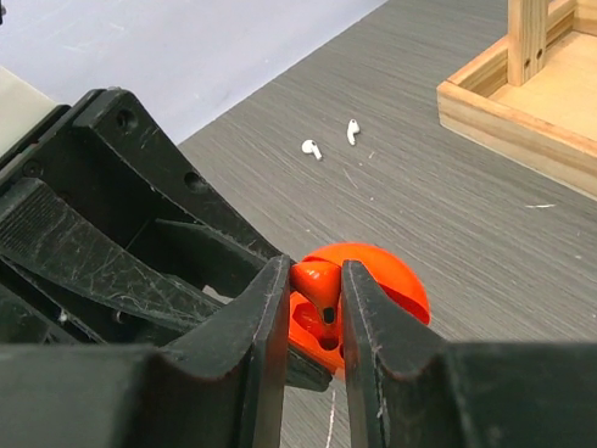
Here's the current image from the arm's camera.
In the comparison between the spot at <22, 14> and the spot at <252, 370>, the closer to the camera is the spot at <252, 370>.
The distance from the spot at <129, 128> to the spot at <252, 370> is 12.4 centimetres.
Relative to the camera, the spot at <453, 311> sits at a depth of 38.3 centimetres.
